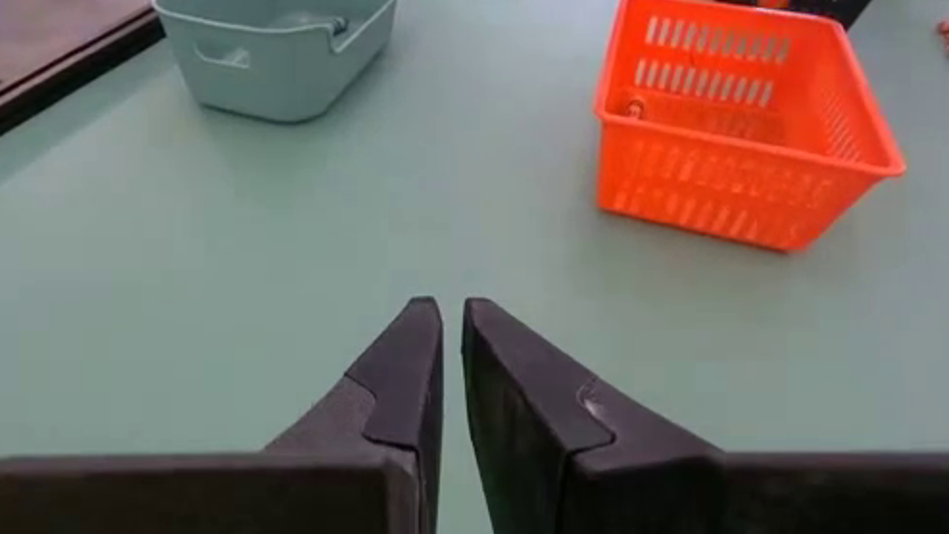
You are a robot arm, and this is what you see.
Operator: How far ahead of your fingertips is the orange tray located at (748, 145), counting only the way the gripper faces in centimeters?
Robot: 15.8 centimeters
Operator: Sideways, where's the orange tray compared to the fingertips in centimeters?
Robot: 13.7 centimeters to the right
